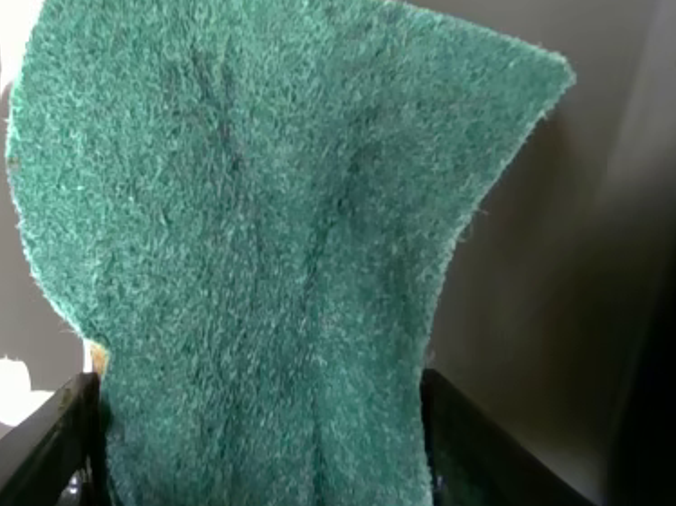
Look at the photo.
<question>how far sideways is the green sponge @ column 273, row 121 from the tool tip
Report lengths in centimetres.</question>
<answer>right 0.3</answer>
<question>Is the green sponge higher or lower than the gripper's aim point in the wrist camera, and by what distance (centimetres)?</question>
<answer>up 4.8</answer>
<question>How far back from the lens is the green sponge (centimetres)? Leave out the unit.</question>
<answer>7.4</answer>
